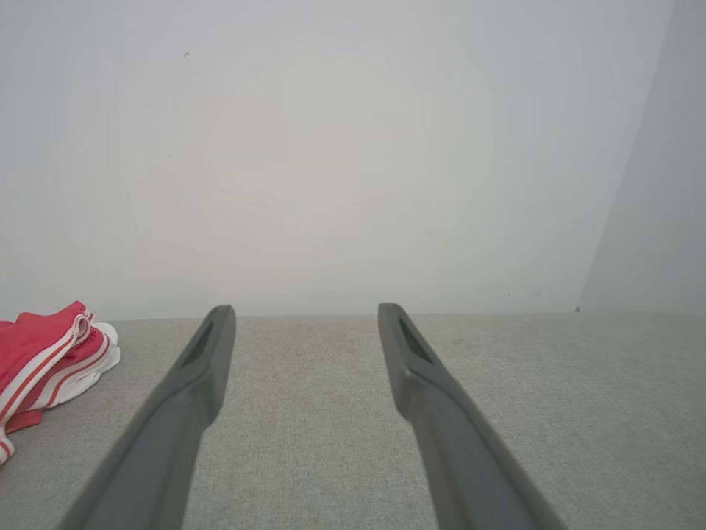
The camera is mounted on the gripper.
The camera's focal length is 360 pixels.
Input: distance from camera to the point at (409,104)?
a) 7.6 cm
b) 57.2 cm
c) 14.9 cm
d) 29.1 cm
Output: b) 57.2 cm
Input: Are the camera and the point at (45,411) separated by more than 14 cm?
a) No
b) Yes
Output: b) Yes
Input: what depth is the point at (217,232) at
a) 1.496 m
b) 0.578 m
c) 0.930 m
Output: b) 0.578 m
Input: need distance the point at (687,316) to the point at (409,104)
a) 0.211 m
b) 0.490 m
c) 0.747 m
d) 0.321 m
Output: b) 0.490 m
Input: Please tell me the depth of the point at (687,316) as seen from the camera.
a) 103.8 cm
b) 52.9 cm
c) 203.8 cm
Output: b) 52.9 cm
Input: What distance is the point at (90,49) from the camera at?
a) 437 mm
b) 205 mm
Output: a) 437 mm
